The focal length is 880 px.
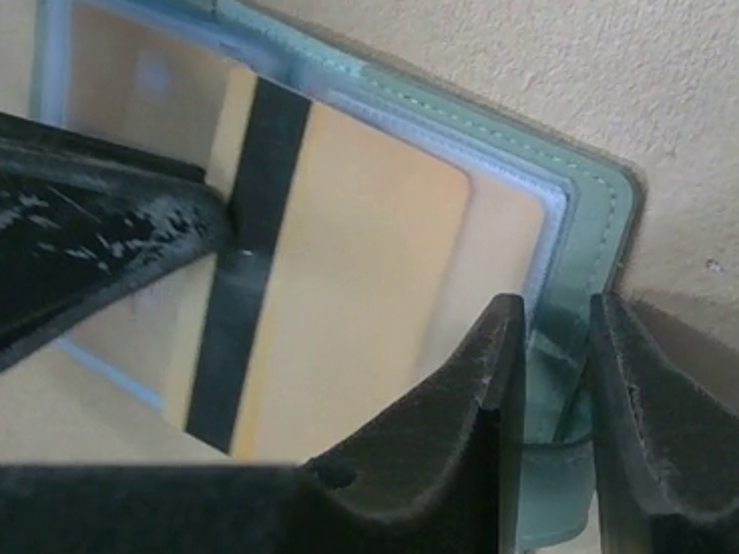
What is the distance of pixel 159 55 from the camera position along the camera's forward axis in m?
0.204

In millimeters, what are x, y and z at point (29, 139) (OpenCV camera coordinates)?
(-60, -25, 172)

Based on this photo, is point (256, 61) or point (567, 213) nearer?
point (567, 213)

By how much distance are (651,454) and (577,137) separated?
0.253ft

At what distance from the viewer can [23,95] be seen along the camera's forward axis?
248 mm

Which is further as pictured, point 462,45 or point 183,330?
point 183,330

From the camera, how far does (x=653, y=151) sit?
5.27 inches

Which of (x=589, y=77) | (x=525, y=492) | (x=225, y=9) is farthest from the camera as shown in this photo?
(x=225, y=9)

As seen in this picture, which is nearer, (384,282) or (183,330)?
(384,282)

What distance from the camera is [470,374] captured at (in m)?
0.105

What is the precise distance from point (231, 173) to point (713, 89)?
10.6 cm

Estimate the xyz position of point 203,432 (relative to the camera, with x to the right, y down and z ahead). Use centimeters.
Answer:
(-3.8, 3.7, 22.7)

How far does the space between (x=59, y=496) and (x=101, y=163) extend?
144mm

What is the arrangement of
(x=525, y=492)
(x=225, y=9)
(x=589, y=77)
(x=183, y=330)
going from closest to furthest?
(x=589, y=77)
(x=525, y=492)
(x=225, y=9)
(x=183, y=330)

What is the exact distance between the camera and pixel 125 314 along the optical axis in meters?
0.238

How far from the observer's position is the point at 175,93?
0.202 metres

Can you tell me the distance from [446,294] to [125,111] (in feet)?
0.310

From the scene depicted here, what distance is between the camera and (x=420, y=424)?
0.091 meters

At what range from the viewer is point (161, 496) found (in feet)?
0.119

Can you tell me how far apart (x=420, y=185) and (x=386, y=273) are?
0.020 metres

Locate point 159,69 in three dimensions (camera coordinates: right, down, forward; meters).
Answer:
(-0.045, -0.046, 0.204)

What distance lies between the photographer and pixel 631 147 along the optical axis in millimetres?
136

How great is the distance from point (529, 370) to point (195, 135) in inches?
3.60
